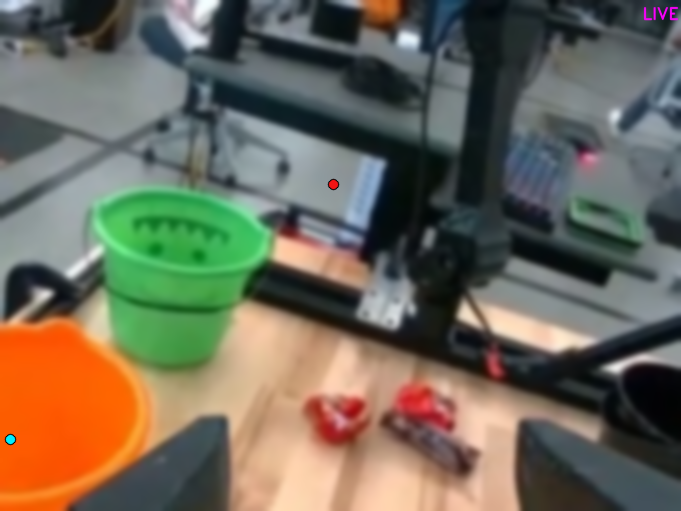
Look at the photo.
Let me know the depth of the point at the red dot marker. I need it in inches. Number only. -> 134.6
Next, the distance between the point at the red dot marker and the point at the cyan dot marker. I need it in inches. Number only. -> 115.9
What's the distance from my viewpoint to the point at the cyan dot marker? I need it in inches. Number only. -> 20.4
